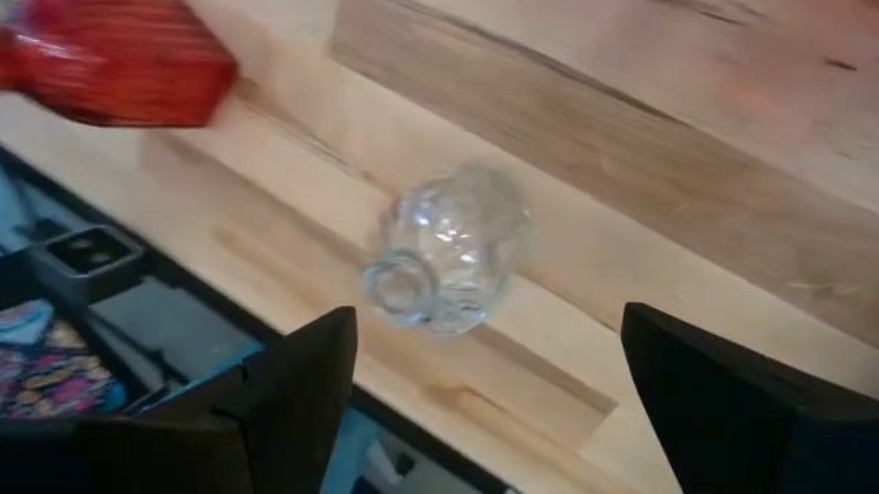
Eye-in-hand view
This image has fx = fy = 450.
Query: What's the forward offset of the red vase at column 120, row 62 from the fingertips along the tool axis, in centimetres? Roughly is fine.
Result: 12
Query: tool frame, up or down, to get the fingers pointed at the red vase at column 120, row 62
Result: up
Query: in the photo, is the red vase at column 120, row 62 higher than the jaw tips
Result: yes
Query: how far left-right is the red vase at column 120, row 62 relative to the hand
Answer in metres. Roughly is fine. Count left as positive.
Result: 0.16
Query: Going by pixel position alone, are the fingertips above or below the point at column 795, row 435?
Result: above
